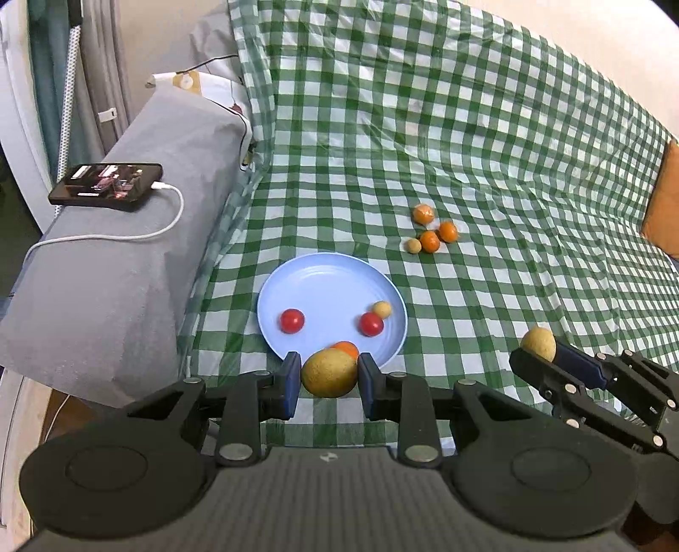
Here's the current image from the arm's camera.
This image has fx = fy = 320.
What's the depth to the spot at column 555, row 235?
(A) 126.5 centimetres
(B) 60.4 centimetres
(B) 60.4 centimetres
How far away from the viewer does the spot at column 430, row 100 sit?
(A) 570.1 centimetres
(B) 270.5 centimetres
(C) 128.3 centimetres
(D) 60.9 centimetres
(D) 60.9 centimetres
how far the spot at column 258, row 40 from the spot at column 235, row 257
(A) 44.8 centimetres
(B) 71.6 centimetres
(A) 44.8 centimetres
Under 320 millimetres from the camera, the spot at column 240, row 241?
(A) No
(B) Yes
(A) No
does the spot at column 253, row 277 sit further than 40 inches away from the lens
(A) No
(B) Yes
(A) No
